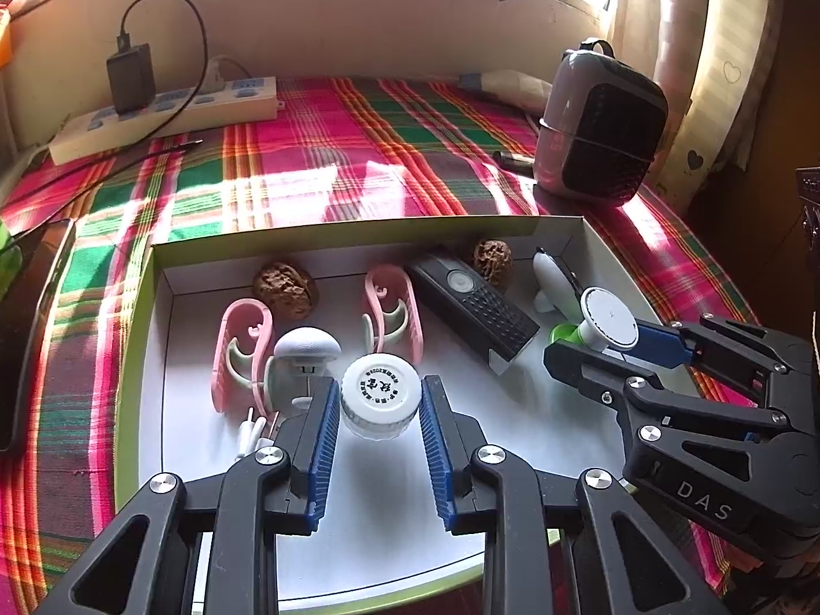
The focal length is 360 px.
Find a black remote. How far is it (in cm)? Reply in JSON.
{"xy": [495, 330], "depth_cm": 14.5}
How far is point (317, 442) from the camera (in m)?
0.085
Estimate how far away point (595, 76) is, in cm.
18.7
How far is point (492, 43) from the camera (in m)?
0.413
